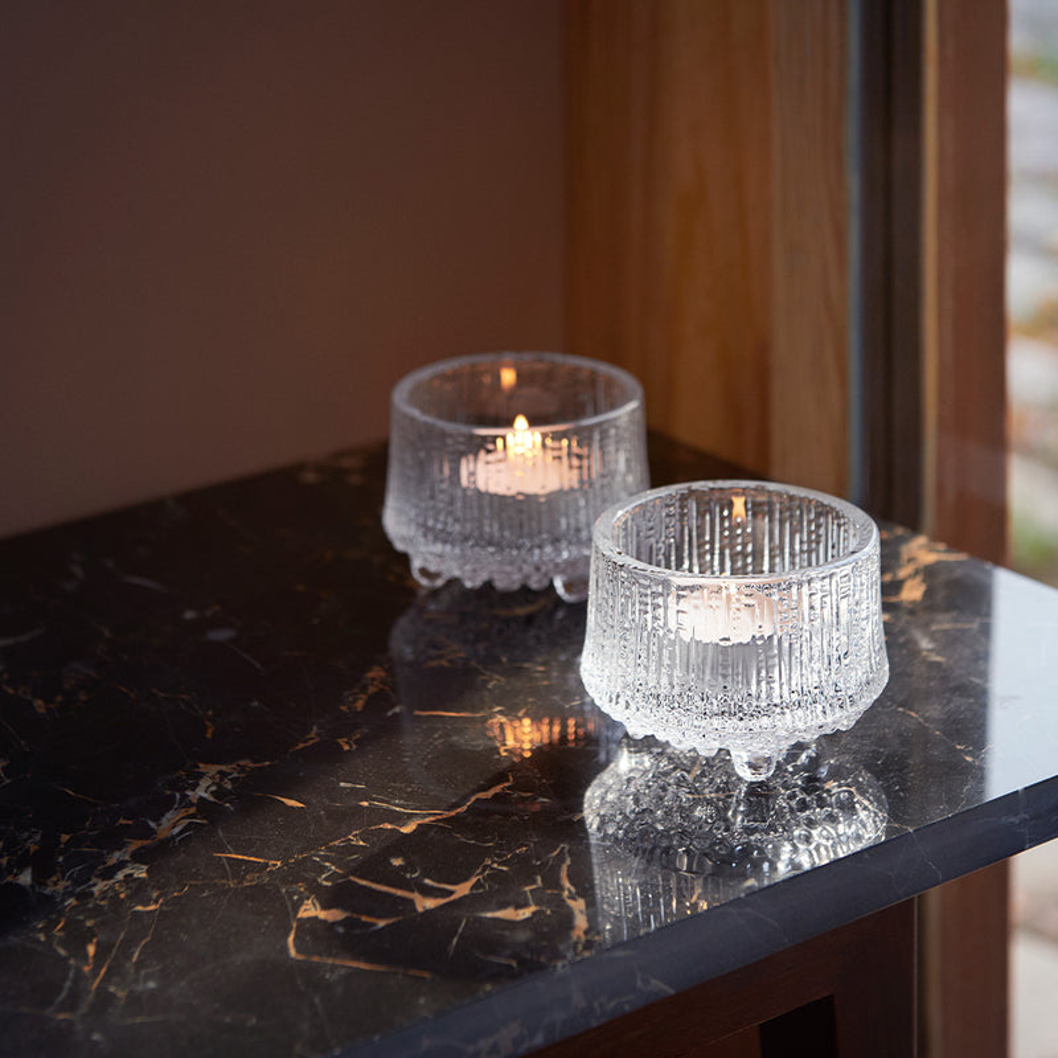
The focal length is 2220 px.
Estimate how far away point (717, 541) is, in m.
0.634
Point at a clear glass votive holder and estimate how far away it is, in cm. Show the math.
Location: (734, 616)
Endpoints: (589, 611), (880, 624)
Span in pixels = sqrt((880 - 589)^2 + (624 - 611)^2) = 291 px
Actual span ≈ 7.5 cm
Depth = focal length * actual span / span in pixels = 2220 * 7.5 / 291 = 57.2 cm
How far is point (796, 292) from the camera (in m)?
0.816
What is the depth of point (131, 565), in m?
0.744
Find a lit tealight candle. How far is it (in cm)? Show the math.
Location: (524, 463)
Endpoints: (459, 470), (586, 455)
Span in pixels = sqrt((586 - 459)^2 + (470 - 455)^2) = 128 px
Actual span ≈ 3.9 cm
Depth = focal length * actual span / span in pixels = 2220 * 3.9 / 128 = 67.6 cm
